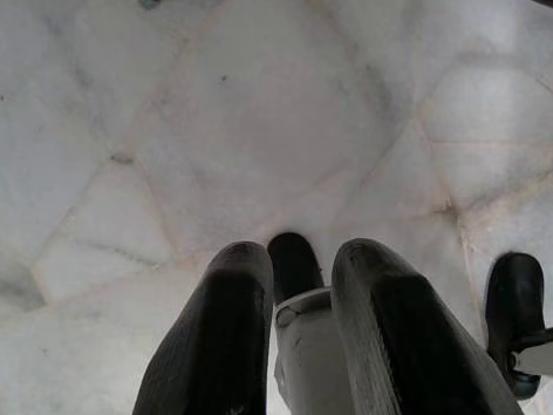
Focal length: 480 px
pixel (118, 290) distance from viewpoint - 67.2 cm
pixel (48, 406) depth (from camera) - 66.7 cm
pixel (397, 208) camera depth - 67.0 cm
pixel (34, 222) camera distance - 67.9 cm
pixel (479, 70) depth estimate - 67.9 cm
lens-to-pixel (437, 128) distance - 67.5 cm
